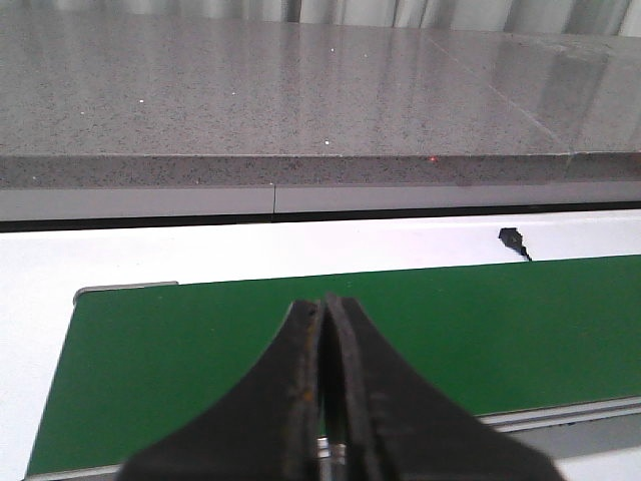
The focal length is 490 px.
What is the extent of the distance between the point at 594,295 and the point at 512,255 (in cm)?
15.8

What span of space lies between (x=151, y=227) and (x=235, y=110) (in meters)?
0.191

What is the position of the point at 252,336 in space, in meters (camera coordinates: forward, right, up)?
(0.374, -0.052, -0.088)

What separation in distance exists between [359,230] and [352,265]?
6.9 cm

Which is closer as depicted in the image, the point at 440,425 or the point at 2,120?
the point at 440,425

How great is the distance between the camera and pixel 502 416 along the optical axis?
1.098 ft

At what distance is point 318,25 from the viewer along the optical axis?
1.089 meters

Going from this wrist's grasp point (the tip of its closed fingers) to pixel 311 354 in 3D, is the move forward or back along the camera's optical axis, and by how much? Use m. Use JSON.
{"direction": "back", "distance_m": 0.032}

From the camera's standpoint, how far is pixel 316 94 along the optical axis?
0.734 meters

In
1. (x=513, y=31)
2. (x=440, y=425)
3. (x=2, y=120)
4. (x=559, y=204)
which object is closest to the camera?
(x=440, y=425)

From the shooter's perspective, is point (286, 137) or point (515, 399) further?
point (286, 137)

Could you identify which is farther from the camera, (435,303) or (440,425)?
(435,303)

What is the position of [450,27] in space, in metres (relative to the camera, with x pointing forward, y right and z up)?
(1.192, 0.309, 0.462)

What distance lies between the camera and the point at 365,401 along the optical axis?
0.227 feet

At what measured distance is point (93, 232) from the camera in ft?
1.881

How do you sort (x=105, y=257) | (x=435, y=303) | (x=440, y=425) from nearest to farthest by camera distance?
1. (x=440, y=425)
2. (x=435, y=303)
3. (x=105, y=257)

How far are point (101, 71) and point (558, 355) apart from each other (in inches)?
27.36

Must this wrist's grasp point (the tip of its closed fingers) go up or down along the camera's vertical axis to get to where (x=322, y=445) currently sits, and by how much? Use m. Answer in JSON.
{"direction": "down", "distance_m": 0.102}

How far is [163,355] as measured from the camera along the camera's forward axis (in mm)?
353

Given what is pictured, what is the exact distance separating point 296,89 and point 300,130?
0.147 m

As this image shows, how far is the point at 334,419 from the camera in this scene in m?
0.101

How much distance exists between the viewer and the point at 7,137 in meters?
0.542

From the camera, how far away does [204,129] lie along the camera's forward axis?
23.70 inches

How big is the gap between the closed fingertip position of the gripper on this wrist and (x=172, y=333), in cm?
28.2

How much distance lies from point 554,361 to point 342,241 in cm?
28.2

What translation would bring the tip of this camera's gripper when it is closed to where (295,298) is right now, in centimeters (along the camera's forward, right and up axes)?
(29.6, -2.1, -3.2)

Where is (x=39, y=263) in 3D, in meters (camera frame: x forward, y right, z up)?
(0.524, -0.296, -0.045)
